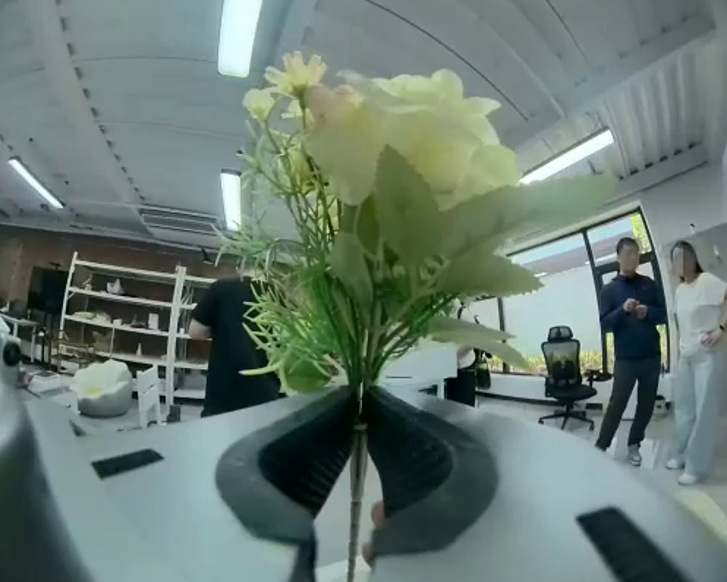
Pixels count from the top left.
1. Please tell me the depth of the point at [526, 406] as seen from the camera. In m, please.
2.55
2. Could you tell me how far apart the point at [229, 104] and the point at [433, 361] really are in m?
2.71
3. Which is farther from the spot the photo was taken from, the point at [229, 104] or the point at [182, 160]?
point at [182, 160]
